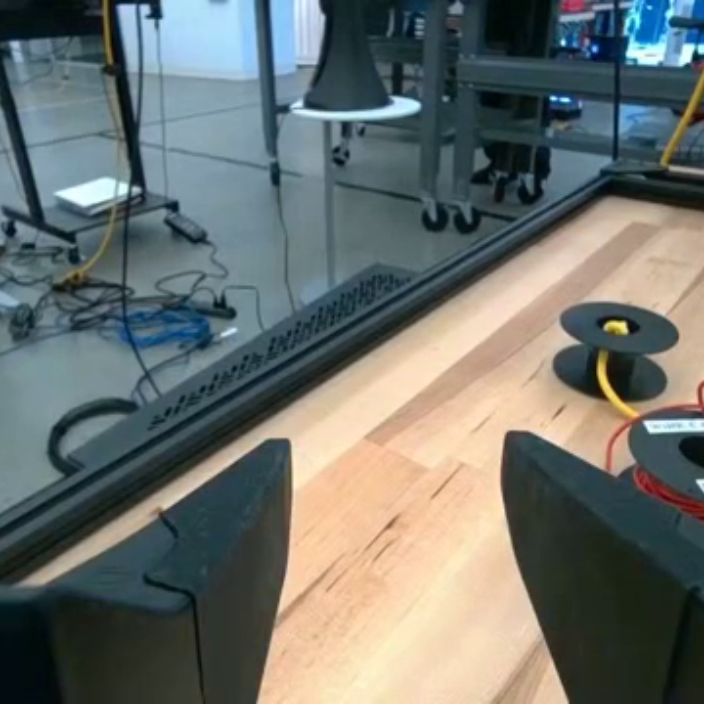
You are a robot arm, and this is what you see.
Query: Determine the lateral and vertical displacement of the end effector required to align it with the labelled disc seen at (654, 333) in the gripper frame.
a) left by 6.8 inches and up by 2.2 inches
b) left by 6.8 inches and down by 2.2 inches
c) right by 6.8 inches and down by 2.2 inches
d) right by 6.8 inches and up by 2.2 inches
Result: c) right by 6.8 inches and down by 2.2 inches
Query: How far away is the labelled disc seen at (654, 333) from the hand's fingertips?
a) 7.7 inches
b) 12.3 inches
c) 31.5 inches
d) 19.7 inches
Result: b) 12.3 inches
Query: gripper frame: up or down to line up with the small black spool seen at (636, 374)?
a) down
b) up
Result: a) down
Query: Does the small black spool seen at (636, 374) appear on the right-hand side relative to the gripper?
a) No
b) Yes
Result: b) Yes
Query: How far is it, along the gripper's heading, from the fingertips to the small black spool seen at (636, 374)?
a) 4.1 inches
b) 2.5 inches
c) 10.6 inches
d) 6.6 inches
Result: c) 10.6 inches
